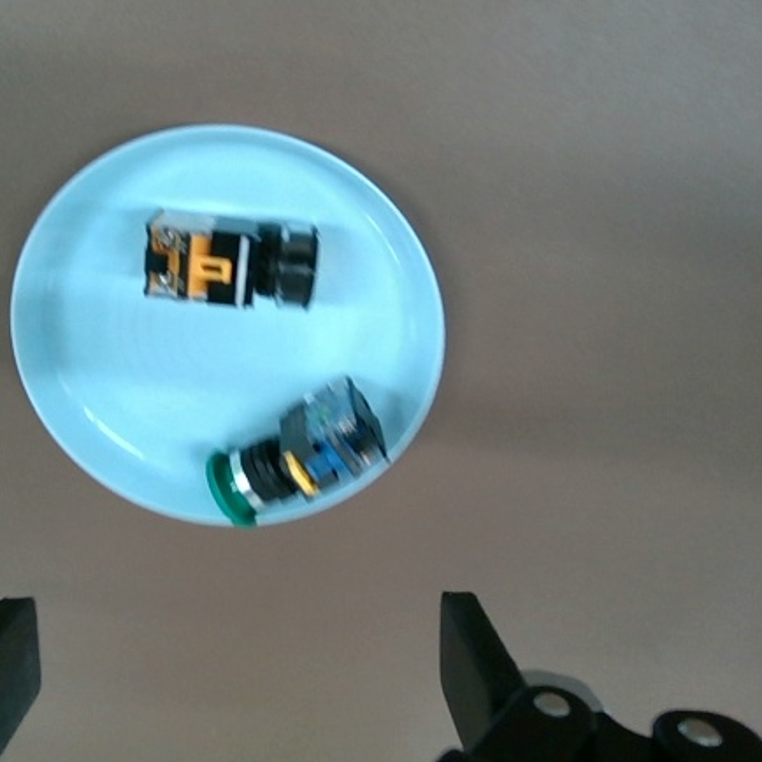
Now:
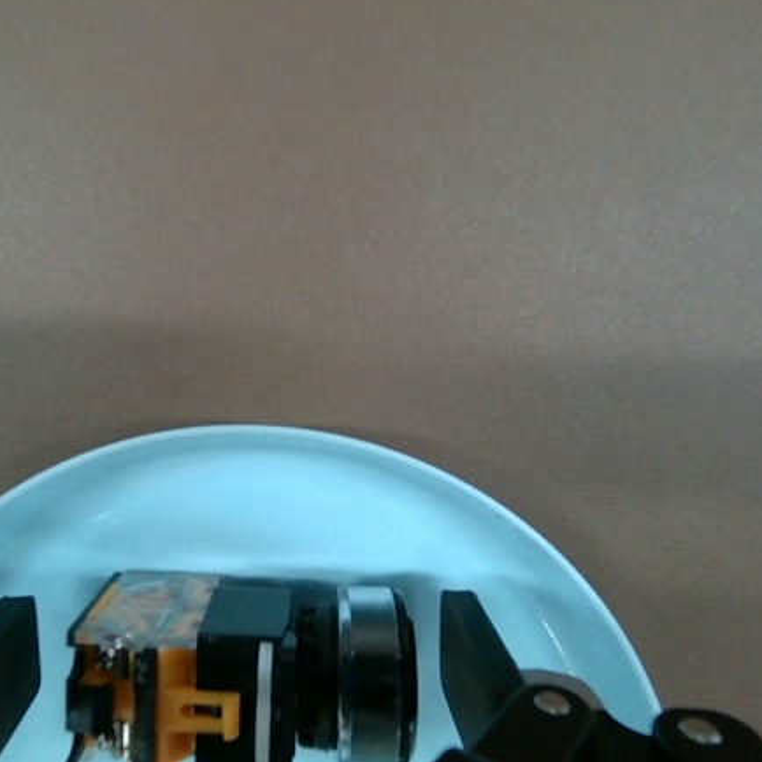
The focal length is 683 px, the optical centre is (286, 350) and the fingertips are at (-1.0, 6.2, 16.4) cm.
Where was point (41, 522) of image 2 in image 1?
[117, 177]
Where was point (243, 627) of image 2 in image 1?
[233, 230]
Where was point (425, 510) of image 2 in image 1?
[336, 187]
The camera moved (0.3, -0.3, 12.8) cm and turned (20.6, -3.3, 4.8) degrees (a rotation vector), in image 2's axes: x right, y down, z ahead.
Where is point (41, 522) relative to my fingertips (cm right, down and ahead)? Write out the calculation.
In image 1: (117, 177)
Lens distortion: small
Without the rotation = (117, 177) rotated by (-20.6, 3.3, -4.8) degrees = (158, 439)
Parallax in x = 158 − 41 = 117 px
Pixels from centre = 158 − 286 = -128 px
Depth = (focal length × move right − pixels from centre × move ahead) ÷ parallax = (683 × 0.3 − (-128) × 12.8) ÷ 117 = (204.9 − (-1638.4)) ÷ 117 = 1843.3 ÷ 117 = 15.8 cm
Right of the camera = (x − centre x) × depth ÷ focal length = (41 − 286) × 15.8 ÷ 683 = -5.7 cm
Down from the camera = (y − centre y) × depth ÷ focal length = (522 − 350) × 15.8 ÷ 683 = 4.0 cm
From the fingertips = (right, down, depth) − fingertips = (-5.7, 4.0, 15.8) − (-1.0, 6.2, 16.4) = (-4.7, -2.2, -0.6) cm
Is that point where the fingertips would close? no
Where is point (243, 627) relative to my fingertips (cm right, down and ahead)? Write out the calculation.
In image 1: (233, 230)
Lens distortion: small
Without the rotation = (233, 230) rotated by (-20.6, 3.3, -4.8) degrees = (273, 481)
Parallax in y = 481 − 627 = -146 px
Pixels from centre = 481 − 350 = 131 px
Depth = (focal length × move down − pixels from centre × move ahead) ÷ parallax = (683 × (-0.3) − 131 × 12.8) ÷ (-146) = (-204.9 − 1676.8) ÷ (-146) = -1881.7 ÷ (-146) = 12.9 cm
Right of the camera = (x − centre x) × depth ÷ focal length = (243 − 286) × 12.9 ÷ 683 = -0.8 cm
Down from the camera = (y − centre y) × depth ÷ focal length = (627 − 350) × 12.9 ÷ 683 = 5.2 cm
From the fingertips = (right, down, depth) − fingertips = (-0.8, 5.2, 12.9) − (-1.0, 6.2, 16.4) = (0.2, -1.0, -3.5) cm
Is that point where the fingertips would close? maybe
